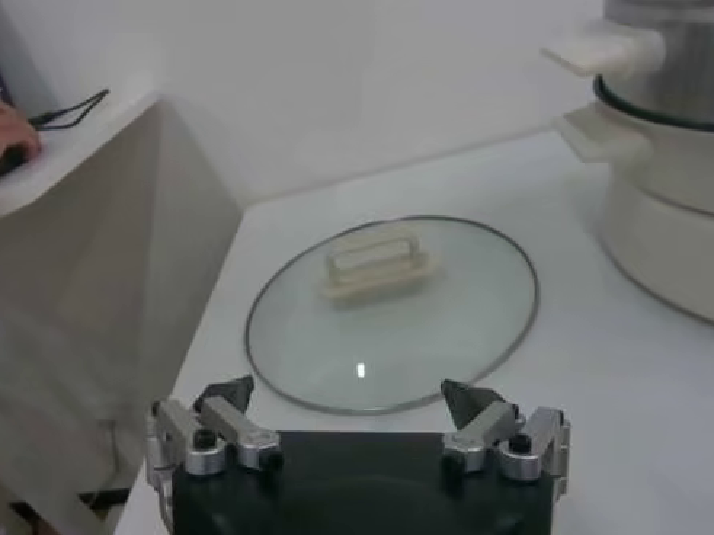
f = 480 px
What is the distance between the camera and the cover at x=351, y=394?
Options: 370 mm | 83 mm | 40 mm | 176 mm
370 mm
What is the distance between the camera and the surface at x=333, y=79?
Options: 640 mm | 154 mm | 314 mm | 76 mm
640 mm
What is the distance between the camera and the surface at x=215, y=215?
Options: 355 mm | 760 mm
760 mm
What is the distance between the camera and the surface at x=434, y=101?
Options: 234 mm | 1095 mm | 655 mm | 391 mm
655 mm
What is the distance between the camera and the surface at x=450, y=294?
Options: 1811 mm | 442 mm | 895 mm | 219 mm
442 mm
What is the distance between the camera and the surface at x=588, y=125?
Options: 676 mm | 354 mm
354 mm
